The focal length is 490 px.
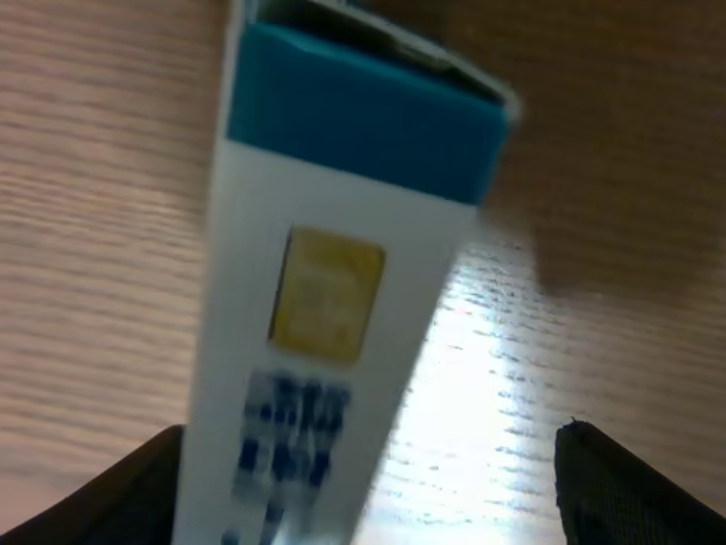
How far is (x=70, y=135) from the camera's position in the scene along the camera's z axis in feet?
0.410

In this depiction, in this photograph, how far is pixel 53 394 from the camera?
0.158 meters

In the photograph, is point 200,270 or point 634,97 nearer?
point 634,97

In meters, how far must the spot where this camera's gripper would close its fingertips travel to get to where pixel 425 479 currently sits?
0.066

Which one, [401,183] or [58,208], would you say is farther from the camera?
[58,208]

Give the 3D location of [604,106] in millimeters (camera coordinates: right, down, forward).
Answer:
(53, -36, 105)

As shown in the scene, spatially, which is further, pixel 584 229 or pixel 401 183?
pixel 584 229

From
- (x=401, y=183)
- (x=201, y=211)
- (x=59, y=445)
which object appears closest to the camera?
(x=401, y=183)

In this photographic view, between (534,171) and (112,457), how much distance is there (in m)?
0.157

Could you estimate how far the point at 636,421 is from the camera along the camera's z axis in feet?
0.438

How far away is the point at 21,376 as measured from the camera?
15.7 cm

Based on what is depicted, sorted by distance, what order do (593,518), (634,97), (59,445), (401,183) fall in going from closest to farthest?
(401,183), (593,518), (634,97), (59,445)

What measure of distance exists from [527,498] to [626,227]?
0.090 m

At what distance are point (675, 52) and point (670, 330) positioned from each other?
0.067 meters

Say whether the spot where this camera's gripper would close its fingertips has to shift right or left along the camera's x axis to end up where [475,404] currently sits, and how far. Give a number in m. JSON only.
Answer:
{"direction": "right", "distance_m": 0.027}

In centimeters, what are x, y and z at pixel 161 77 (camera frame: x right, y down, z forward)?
(-4.7, -4.5, 11.7)

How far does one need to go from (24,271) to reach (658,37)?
0.169m

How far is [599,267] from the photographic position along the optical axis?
0.118 meters

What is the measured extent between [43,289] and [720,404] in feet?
0.629

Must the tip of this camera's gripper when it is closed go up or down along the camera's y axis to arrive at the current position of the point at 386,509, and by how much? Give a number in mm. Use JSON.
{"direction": "down", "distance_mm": 43}

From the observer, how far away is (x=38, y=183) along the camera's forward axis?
0.430ft

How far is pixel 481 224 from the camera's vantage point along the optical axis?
0.388 feet

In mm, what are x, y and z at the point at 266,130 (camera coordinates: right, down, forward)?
(-7, -11, 38)

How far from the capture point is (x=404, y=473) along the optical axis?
0.497 feet

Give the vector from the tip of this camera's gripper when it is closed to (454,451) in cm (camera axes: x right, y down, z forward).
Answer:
(2.3, 2.0, 5.1)

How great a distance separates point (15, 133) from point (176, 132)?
0.137 feet

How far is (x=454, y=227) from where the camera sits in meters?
0.041
